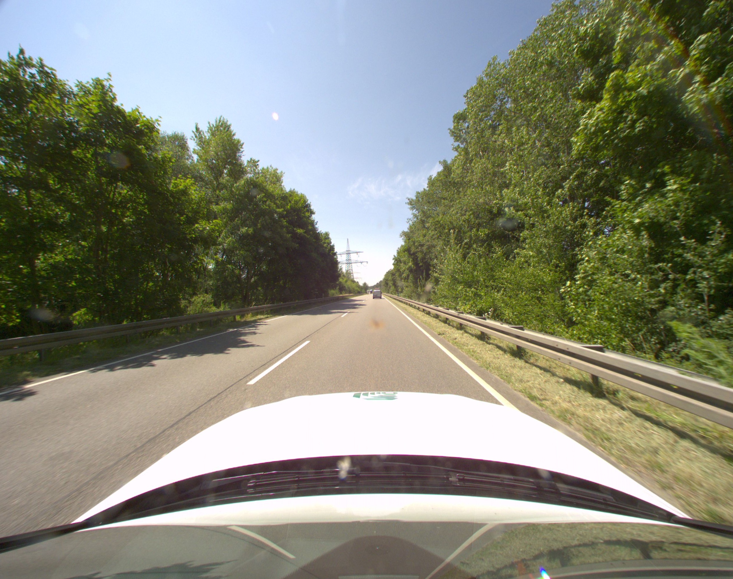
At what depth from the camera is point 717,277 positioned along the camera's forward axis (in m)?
5.79

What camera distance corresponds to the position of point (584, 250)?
25.2ft

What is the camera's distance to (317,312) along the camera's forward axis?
67.1ft

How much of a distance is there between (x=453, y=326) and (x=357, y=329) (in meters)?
3.70

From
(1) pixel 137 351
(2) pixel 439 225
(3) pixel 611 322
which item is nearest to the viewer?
(3) pixel 611 322

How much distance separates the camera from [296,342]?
27.4ft

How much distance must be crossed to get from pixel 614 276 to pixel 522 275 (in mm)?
4276

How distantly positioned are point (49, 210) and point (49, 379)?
7624 mm

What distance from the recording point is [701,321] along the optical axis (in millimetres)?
5635

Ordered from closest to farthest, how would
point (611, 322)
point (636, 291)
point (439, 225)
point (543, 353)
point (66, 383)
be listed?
point (543, 353), point (66, 383), point (636, 291), point (611, 322), point (439, 225)

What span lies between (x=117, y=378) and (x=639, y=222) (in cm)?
1156

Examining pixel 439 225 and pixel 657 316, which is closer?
pixel 657 316

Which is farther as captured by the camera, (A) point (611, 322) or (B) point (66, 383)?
(A) point (611, 322)

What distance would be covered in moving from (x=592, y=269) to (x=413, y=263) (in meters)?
27.2

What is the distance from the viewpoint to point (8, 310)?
30.3ft

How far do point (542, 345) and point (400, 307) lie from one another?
19581mm

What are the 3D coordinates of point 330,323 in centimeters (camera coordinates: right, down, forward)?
(-199, 168, 1336)

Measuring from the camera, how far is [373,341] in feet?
27.5

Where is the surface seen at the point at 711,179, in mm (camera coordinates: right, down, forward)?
(7400, -2325, 5968)

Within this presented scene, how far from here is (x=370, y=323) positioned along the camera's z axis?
41.8 feet

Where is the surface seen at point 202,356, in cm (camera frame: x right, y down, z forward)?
(-411, 164, 665)

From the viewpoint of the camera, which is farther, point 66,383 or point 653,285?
point 653,285

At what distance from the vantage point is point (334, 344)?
789 cm
